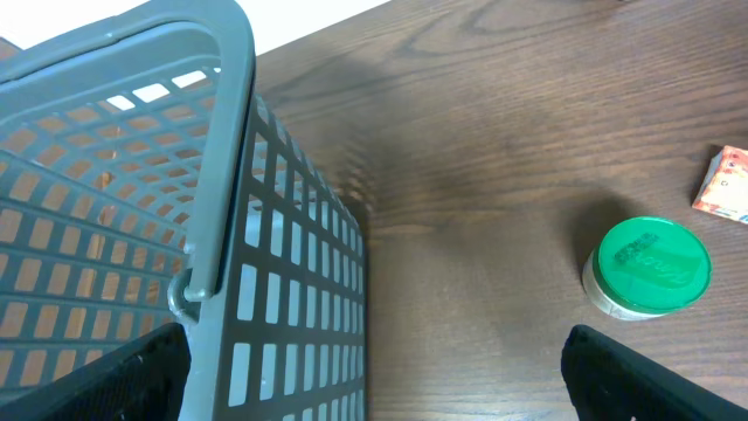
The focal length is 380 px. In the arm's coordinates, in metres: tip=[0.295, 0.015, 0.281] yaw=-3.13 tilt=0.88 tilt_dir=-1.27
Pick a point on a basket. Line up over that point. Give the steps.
Basket: at (178, 221)
Going straight down, the gripper lands at: (477, 358)
Error right in the picture ≈ -0.319 m
Error up in the picture ≈ 0.144 m
Picture right, in the arm's axes = (cos(yaw), sin(yaw)) = (cos(-3.13), sin(-3.13)) = (-1.000, -0.012)
Picture up, in the arm's axes = (-sin(yaw), cos(yaw)) = (0.012, -1.000)
Move = error right · picture right + error up · picture up = -0.319 · (-1.000, -0.012) + 0.144 · (0.012, -1.000) = (0.321, -0.140) m
Goal = tip + move = (0.295, 0.015) + (0.321, -0.140) = (0.616, -0.125) m
Distance to move = √(0.321² + (-0.140)²) = 0.350 m
Already lined up (within 0.02 m)? 0.350 ≥ 0.02, so no
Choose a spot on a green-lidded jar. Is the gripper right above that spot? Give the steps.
Green-lidded jar: at (648, 268)
Going straight down, the gripper lands at: (477, 358)
Error right in the picture ≈ 0.126 m
Error up in the picture ≈ 0.057 m
Picture right, in the arm's axes = (cos(yaw), sin(yaw)) = (cos(-3.13), sin(-3.13)) = (-1.000, -0.012)
Picture up, in the arm's axes = (-sin(yaw), cos(yaw)) = (0.012, -1.000)
Move = error right · picture right + error up · picture up = 0.126 · (-1.000, -0.012) + 0.057 · (0.012, -1.000) = (-0.125, -0.059) m
Goal = tip + move = (0.295, 0.015) + (-0.125, -0.059) = (0.170, -0.044) m
Distance to move = √((-0.125)² + (-0.059)²) = 0.138 m
Lined up (within 0.02 m)? 0.138 ≥ 0.02, so no
